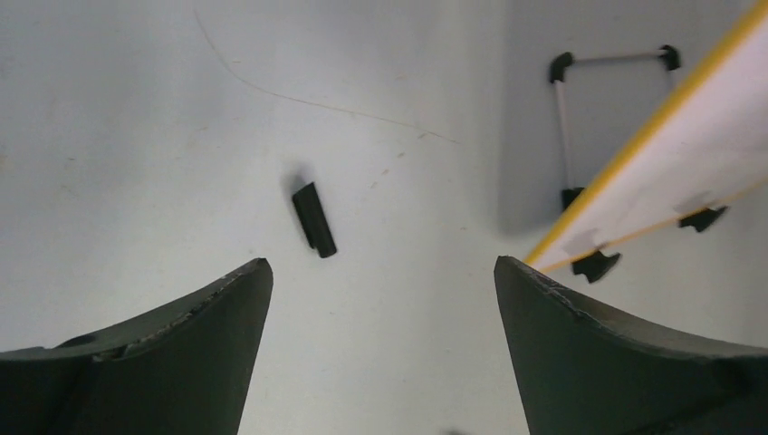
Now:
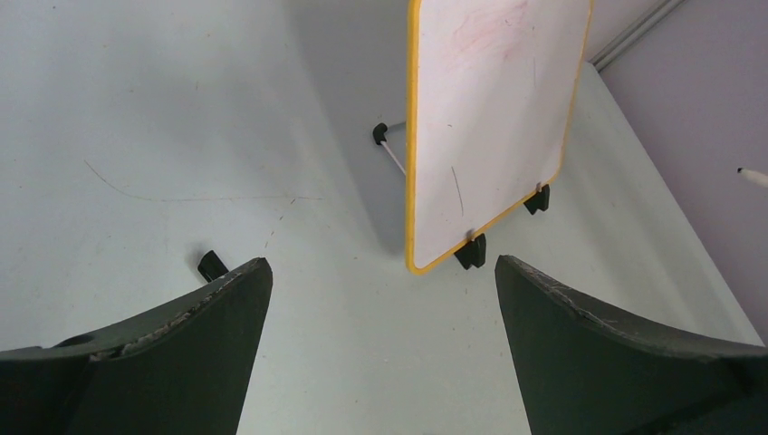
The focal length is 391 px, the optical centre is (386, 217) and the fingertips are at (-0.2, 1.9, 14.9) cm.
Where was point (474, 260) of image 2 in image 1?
[594, 274]
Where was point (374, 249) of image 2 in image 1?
[487, 223]
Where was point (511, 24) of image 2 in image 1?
out of view
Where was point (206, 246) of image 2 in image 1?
[307, 172]
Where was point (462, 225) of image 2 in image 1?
[602, 236]
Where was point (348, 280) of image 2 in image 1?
[446, 252]
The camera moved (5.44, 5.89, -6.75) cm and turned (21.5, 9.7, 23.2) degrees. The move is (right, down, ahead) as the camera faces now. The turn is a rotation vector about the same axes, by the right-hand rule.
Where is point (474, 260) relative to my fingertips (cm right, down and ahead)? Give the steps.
Match in image 1: (594, 274)
Lens distortion: small
Without the rotation = (594, 274) rotated by (-21.5, -9.7, -23.2) degrees = (565, 345)
Disparity in x = 565 - 474 = 91 px
Pixels from centre = 565 - 386 = 179 px
Depth = (focal length * move right - pixels from centre * move ahead) / disparity = (391 * 5.44 - 179 * (-6.75)) / 91 = (2127.04 - (-1208.25)) / 91 = 3335.29 / 91 = 36.7 cm
Right of the camera = (x - centre x) * depth / focal length = (474 - 386) * 36.7 / 391 = 8.3 cm
Down from the camera = (y - centre y) * depth / focal length = (260 - 217) * 36.7 / 391 = 4.0 cm
From the fingertips = (right, down, depth) - fingertips = (8.3, 4.0, 36.7) - (-0.2, 1.9, 14.9) = (8.5, 2.1, 21.8) cm
Between the fingers? no
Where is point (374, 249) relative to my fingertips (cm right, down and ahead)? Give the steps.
Match in image 1: (487, 223)
Lens distortion: small
Without the rotation = (487, 223) rotated by (-21.5, -9.7, -23.2) degrees = (448, 342)
Disparity in y = 342 - 249 = 93 px
Pixels from centre = 342 - 217 = 125 px
Depth = (focal length * move down - pixels from centre * move ahead) / disparity = (391 * 5.89 - 125 * (-6.75)) / 93 = (2302.99 - (-843.75)) / 93 = 3146.74 / 93 = 33.8 cm
Right of the camera = (x - centre x) * depth / focal length = (374 - 386) * 33.8 / 391 = -1.0 cm
Down from the camera = (y - centre y) * depth / focal length = (249 - 217) * 33.8 / 391 = 2.8 cm
From the fingertips = (right, down, depth) - fingertips = (-1.0, 2.8, 33.8) - (-0.2, 1.9, 14.9) = (-0.8, 0.9, 18.9) cm
Between the fingers? no
